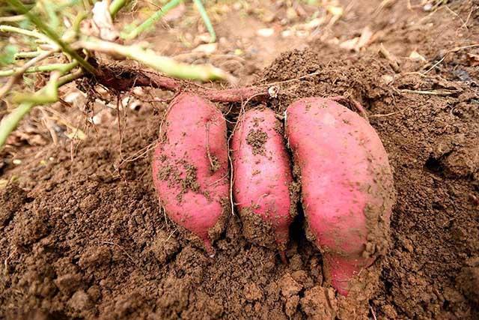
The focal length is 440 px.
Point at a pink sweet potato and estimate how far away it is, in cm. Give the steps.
Pixel: (341, 185)
Endpoints: (322, 98), (346, 294)
Apparent span = √((346 - 322)² + (294 - 98)²) = 197 px
Actual span ≈ 19.0 cm
Depth = focal length × actual span / apparent span = 440 × 19.0 / 197 = 42.4 cm
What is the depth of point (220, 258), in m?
0.469
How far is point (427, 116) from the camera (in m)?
0.514
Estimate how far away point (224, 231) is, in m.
0.471
